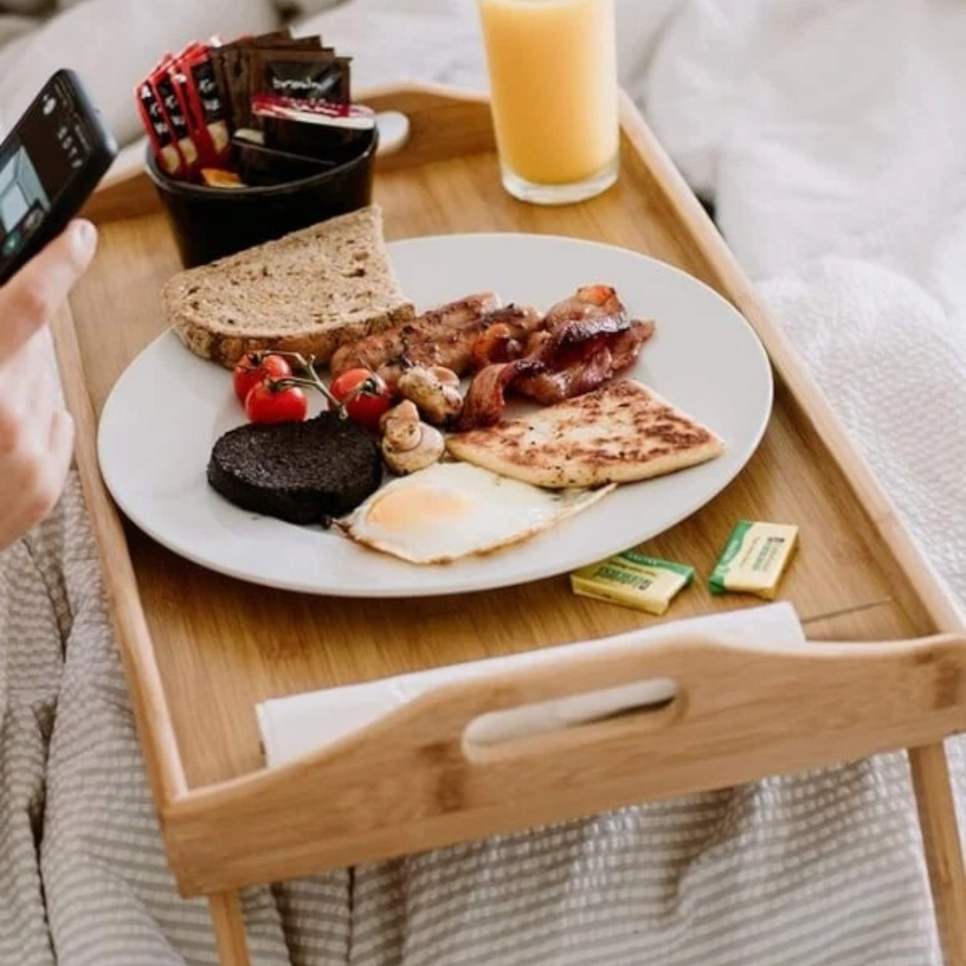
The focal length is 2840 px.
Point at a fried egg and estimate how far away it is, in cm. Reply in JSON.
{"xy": [458, 513], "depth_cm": 111.0}
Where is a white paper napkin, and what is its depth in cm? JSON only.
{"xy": [390, 695], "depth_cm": 104.4}
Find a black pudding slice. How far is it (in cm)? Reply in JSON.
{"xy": [296, 468], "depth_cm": 114.1}
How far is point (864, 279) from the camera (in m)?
1.416
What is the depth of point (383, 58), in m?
1.654
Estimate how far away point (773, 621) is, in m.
1.061
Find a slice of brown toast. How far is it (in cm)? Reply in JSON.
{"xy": [290, 294], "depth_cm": 129.4}
